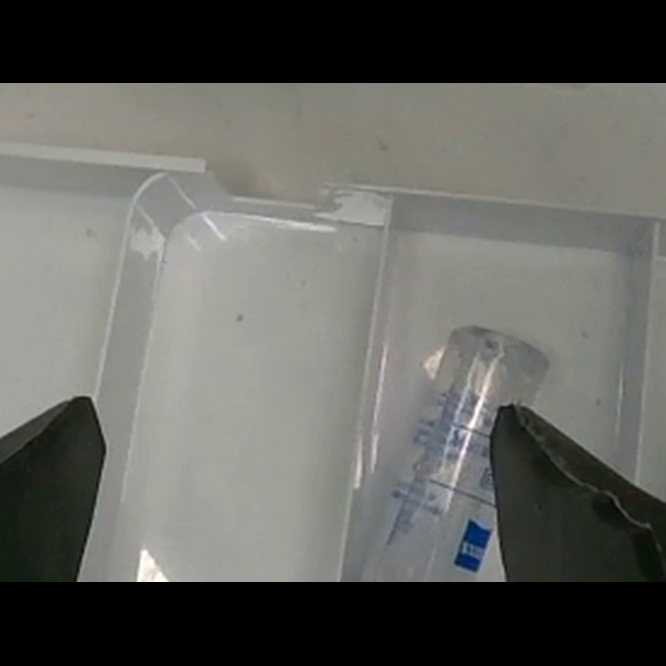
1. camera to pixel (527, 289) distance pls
12.3 inches.
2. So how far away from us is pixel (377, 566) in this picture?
10.9 inches.
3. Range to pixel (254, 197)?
13.1 inches.
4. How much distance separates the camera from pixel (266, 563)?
11.9 inches.
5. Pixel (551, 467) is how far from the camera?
4.6 inches.
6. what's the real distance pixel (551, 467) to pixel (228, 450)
8.1 inches.
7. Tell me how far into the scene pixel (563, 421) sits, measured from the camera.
11.8 inches.
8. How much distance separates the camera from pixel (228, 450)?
12.3 inches.
